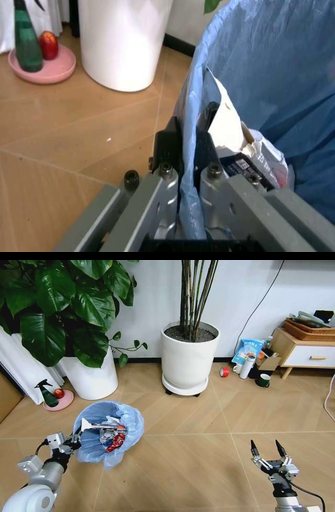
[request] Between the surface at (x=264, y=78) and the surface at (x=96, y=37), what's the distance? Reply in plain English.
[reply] My estimate is 22.6 in.
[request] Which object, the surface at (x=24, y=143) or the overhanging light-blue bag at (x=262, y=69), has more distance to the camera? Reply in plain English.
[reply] It's the surface at (x=24, y=143).
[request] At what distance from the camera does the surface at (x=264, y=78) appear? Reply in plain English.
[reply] I'd estimate 7.5 in.
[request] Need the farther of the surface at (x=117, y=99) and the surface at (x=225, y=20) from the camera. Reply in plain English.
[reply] It's the surface at (x=117, y=99).
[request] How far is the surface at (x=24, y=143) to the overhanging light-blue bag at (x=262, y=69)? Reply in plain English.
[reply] Approximately 22.7 in.
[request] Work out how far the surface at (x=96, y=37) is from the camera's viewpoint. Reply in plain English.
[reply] The camera is 23.4 in from the surface at (x=96, y=37).
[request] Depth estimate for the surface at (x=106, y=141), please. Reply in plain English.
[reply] Somewhere near 21.4 in.
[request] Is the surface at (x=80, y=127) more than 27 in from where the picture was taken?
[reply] no
